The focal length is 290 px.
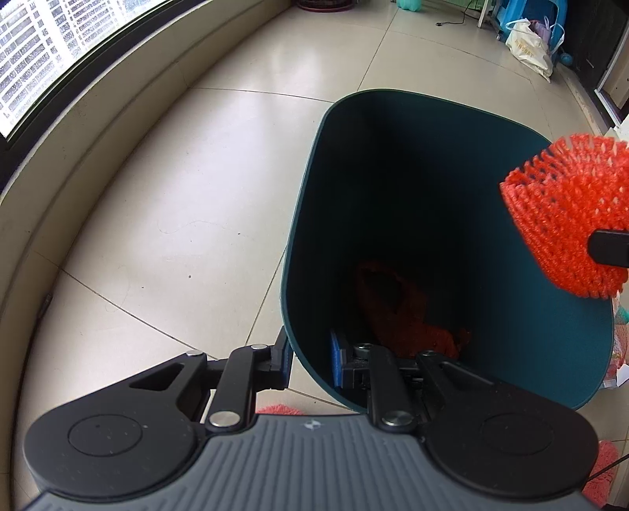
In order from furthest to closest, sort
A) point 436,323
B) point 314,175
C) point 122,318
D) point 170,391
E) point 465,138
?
point 122,318
point 436,323
point 465,138
point 314,175
point 170,391

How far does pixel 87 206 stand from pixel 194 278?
0.36 m

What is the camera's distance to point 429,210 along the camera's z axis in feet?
0.98

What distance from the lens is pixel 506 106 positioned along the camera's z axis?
0.64m

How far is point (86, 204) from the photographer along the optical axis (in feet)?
1.68

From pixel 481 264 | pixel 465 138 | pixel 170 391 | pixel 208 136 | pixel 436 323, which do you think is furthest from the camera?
pixel 208 136

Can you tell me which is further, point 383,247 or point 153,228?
point 153,228

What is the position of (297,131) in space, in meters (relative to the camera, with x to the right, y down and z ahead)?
(-0.033, -0.279, 0.579)

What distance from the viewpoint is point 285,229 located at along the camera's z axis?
48.2 cm

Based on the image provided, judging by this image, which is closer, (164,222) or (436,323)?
(436,323)

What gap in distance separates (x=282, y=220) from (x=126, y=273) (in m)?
0.30

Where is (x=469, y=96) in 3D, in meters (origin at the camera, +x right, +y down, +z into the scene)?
(0.439, -0.469, 0.648)

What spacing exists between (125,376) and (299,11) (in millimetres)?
1387

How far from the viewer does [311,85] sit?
25.66 inches

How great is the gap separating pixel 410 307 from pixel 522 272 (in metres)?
0.16

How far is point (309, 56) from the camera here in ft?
2.37

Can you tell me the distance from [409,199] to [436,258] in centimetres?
12.1

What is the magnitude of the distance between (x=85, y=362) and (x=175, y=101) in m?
0.68

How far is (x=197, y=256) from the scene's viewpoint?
18.32 inches

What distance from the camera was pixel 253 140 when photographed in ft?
1.87

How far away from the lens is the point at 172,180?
536 millimetres

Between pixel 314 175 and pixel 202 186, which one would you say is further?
pixel 202 186

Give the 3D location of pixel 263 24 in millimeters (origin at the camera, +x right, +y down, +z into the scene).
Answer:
(-196, -932, 860)
